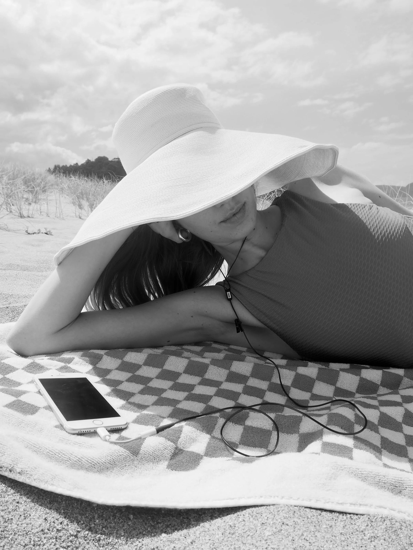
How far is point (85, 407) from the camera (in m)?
0.557
